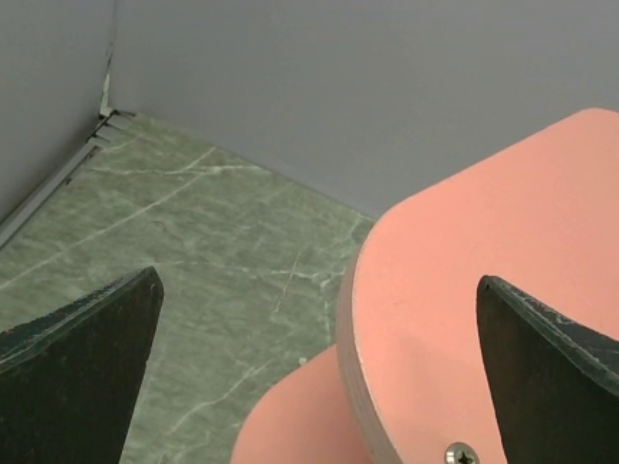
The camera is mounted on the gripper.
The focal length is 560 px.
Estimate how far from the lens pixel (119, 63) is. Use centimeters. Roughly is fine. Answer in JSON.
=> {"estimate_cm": 74}
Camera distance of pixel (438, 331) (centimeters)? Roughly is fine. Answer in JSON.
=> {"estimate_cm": 21}
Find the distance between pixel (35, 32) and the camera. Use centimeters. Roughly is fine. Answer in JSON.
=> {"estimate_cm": 53}
